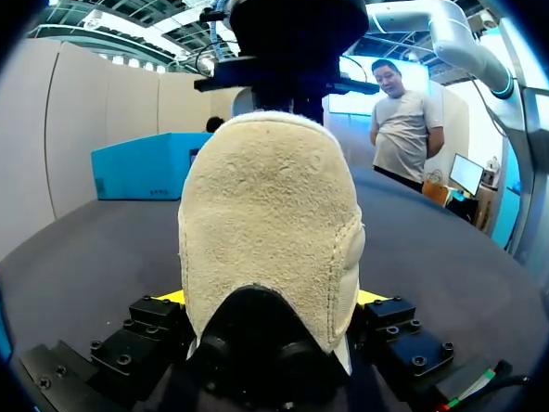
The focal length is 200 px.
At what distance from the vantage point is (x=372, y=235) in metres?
0.242

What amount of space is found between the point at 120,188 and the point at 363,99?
6.461ft

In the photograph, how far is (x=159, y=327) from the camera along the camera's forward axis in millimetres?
62

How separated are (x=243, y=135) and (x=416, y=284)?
19.4 centimetres

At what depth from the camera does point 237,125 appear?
68mm

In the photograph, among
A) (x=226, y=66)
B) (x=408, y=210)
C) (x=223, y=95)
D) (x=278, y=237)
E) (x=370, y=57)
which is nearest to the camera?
(x=278, y=237)

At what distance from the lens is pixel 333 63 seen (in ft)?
0.350

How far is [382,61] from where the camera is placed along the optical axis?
812 mm

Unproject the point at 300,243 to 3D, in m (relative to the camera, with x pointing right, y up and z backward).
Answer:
(0.009, -0.013, -0.066)

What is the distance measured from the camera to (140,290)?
0.132 m

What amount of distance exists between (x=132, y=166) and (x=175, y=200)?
0.141 m

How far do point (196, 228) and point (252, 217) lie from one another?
2.2cm

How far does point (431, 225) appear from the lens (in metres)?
0.267

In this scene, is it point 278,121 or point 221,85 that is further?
point 221,85

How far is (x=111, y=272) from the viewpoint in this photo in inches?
5.70

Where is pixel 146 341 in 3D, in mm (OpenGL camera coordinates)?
(-50, -52, -51)

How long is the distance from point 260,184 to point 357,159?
196.3 cm

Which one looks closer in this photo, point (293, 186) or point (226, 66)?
point (293, 186)

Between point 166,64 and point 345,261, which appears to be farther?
point 166,64

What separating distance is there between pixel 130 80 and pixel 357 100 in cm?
238.6

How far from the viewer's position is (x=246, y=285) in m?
0.063

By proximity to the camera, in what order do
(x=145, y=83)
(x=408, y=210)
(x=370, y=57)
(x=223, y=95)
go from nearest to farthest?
1. (x=408, y=210)
2. (x=370, y=57)
3. (x=145, y=83)
4. (x=223, y=95)

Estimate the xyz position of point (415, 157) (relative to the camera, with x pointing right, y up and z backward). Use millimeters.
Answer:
(784, 278, -860)
